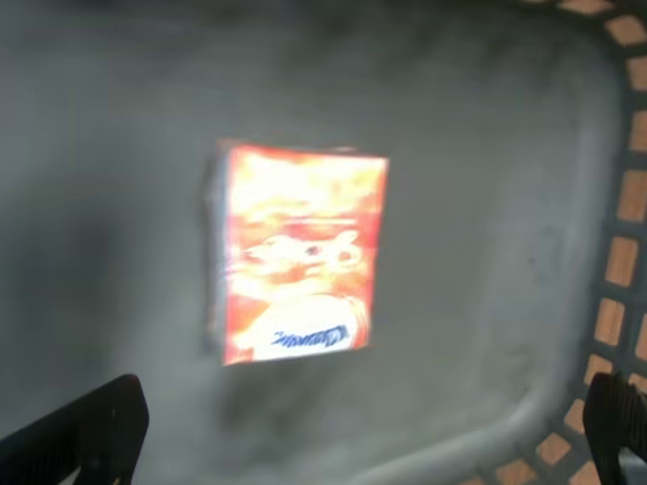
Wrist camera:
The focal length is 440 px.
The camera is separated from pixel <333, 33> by 16 cm.
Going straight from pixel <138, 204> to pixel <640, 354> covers 25 cm.
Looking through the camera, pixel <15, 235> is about 14 cm away.
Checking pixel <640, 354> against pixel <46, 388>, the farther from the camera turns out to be pixel <640, 354>.
